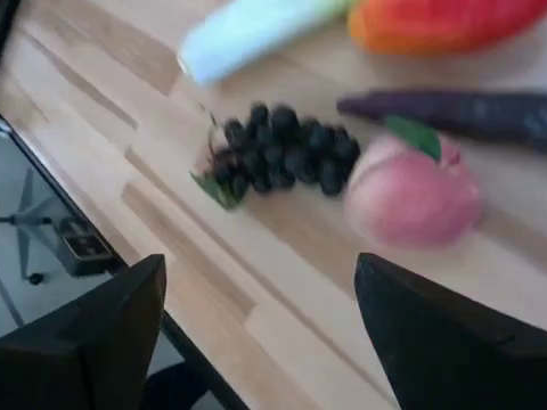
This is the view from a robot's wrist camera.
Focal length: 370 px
Operator: The dark purple aubergine at 538,121 within 9 centimetres of the fingers' ends?
Robot: no
Operator: hand lined up w/ the peach at 414,197 to within 5 centimetres?
Robot: no
Operator: Still short of the peach at 414,197 after the jaws advance 5.7 centimetres straight ahead?
Robot: yes
